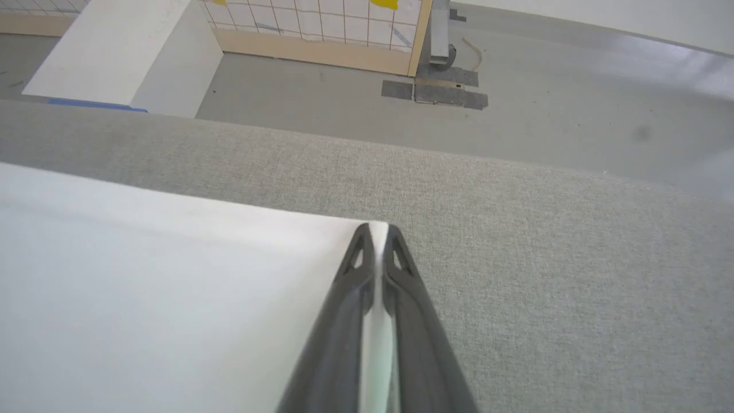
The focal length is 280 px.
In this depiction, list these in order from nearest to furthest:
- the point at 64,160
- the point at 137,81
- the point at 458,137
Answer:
1. the point at 64,160
2. the point at 137,81
3. the point at 458,137

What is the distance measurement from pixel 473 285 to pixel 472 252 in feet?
0.063

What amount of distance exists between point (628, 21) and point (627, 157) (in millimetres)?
335

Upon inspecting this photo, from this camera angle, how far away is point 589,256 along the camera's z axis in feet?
0.525

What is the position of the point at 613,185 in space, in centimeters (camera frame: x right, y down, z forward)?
(17.8, -1.5, 19.7)

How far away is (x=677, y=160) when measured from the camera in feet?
1.984

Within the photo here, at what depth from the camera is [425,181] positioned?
0.596 ft

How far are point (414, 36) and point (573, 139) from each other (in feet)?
1.361

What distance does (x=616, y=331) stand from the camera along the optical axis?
0.459 feet

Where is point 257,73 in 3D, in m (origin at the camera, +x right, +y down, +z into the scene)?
(-0.259, -0.313, 0.657)

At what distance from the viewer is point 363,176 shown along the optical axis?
0.599ft

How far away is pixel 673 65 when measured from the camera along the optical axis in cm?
71.6

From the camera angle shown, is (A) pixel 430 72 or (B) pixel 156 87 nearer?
(B) pixel 156 87

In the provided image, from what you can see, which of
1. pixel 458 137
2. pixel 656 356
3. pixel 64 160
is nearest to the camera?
pixel 656 356

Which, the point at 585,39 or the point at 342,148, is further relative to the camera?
the point at 585,39

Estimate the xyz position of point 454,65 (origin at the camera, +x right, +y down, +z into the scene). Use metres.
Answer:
(0.213, -0.342, 0.678)

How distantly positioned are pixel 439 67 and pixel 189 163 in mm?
635

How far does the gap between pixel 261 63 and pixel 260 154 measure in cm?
59.7

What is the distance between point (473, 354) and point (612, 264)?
0.337 feet

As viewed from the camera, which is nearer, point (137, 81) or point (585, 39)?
point (137, 81)

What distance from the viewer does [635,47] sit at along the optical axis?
2.321 feet

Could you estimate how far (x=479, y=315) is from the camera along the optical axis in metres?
0.140

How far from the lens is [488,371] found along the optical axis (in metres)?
0.128
